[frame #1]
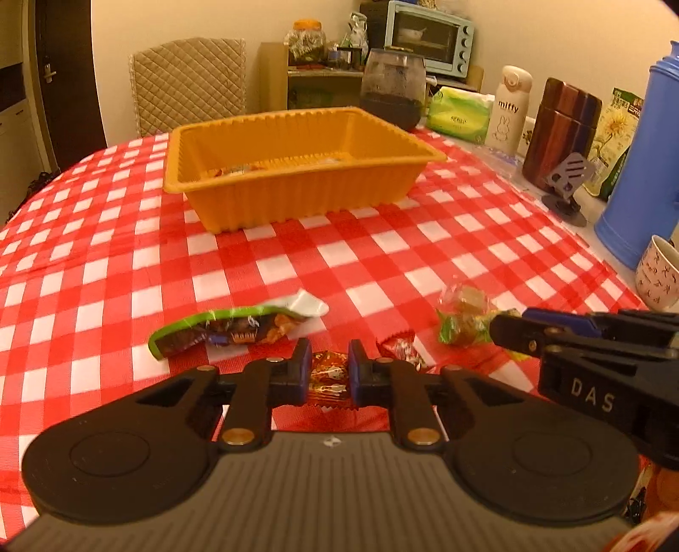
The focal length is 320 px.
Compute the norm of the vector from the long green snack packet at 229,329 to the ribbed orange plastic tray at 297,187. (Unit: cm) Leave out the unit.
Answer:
14.5
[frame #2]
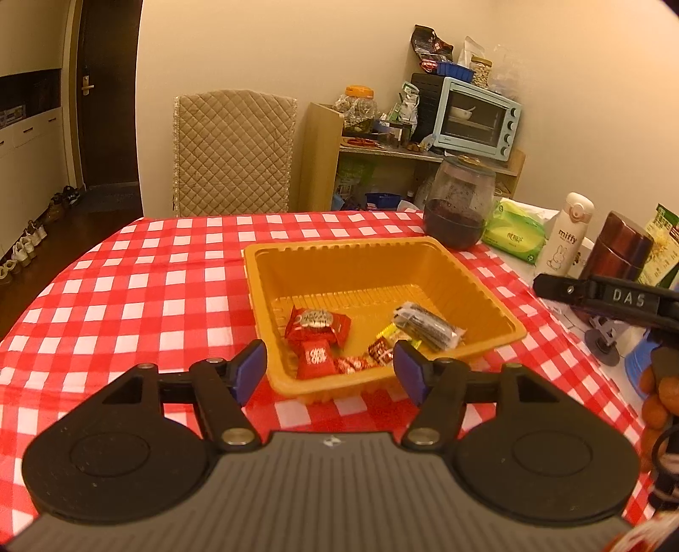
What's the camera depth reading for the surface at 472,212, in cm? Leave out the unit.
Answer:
53.0
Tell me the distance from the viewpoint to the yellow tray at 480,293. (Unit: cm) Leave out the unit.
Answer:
35.9
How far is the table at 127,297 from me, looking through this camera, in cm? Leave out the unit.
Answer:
34.9
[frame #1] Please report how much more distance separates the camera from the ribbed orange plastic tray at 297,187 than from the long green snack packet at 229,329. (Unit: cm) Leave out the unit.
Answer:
9.2
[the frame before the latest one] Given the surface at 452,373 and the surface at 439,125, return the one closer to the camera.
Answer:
surface at 452,373
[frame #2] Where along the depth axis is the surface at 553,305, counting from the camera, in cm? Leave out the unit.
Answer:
45.2
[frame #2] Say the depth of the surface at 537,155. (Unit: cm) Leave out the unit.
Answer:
112.3
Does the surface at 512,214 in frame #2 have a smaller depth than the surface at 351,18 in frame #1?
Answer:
Yep
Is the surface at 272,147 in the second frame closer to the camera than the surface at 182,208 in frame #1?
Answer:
Nope
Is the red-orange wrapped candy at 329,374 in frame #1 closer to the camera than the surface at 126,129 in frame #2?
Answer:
Yep
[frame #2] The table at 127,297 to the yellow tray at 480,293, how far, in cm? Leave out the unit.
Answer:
44.7
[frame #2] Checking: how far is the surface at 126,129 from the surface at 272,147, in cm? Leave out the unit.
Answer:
215.4
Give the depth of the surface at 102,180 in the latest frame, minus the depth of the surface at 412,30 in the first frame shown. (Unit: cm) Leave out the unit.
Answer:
139.5
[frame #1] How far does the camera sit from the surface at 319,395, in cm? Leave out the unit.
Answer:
12.8
